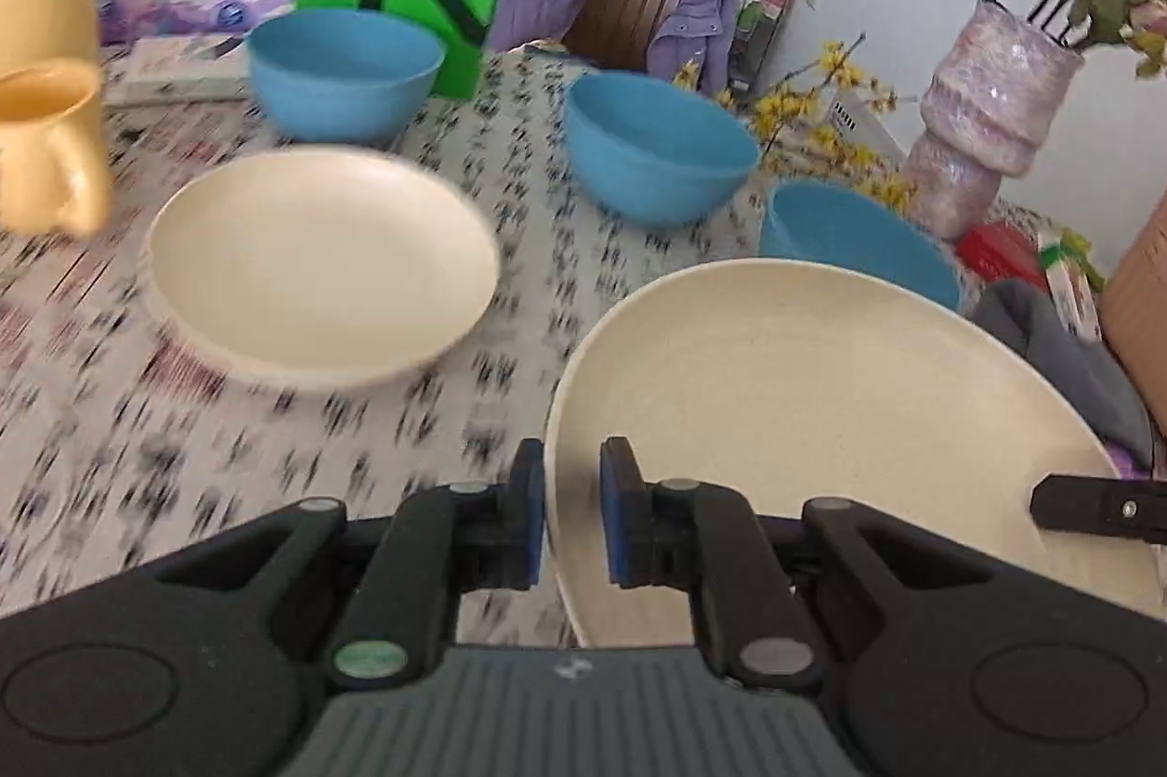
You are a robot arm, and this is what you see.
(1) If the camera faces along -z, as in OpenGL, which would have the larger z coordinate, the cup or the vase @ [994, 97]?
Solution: the cup
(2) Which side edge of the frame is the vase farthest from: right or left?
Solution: left
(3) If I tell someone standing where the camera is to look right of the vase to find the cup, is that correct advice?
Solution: no
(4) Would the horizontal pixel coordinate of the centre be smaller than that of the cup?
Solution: no
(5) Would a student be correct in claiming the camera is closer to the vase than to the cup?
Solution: no
